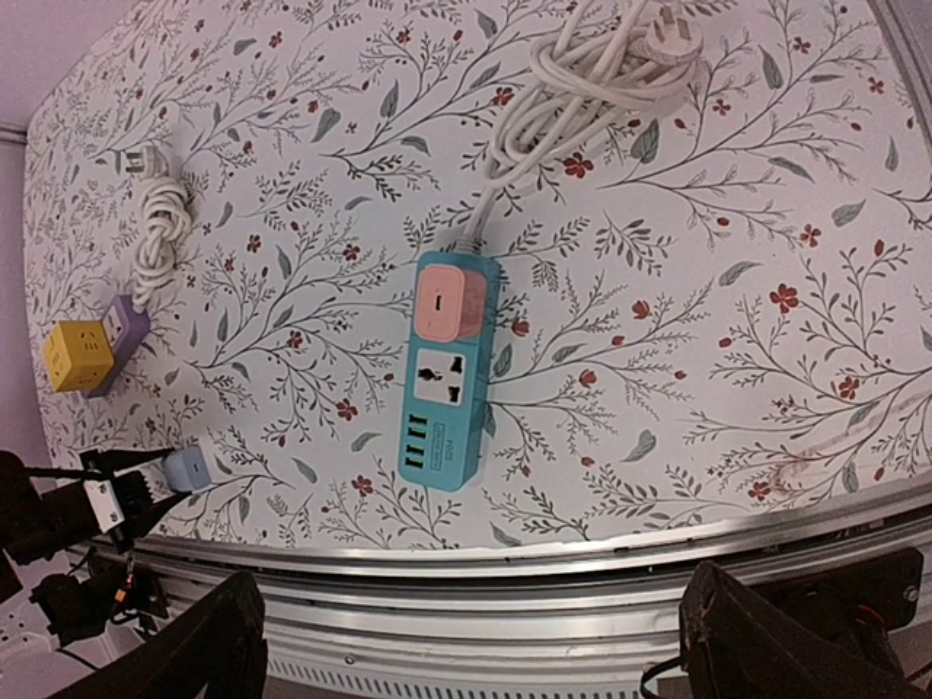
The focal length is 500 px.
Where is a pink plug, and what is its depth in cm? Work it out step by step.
Pixel: (452, 291)
Endpoints: (444, 343), (455, 267)
Apparent size = √((455 − 444)² + (343 − 267)²) = 77 px
Real size ≈ 4.2 cm
Depth = focal length × real size / apparent size = 500 × 4.2 / 77 = 27.3 cm
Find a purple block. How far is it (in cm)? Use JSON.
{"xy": [124, 326], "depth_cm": 43.6}
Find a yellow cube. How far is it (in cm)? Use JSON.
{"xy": [79, 357], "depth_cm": 40.4}
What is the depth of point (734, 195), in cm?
28.0
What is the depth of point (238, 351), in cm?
41.8
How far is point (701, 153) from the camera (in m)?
0.284
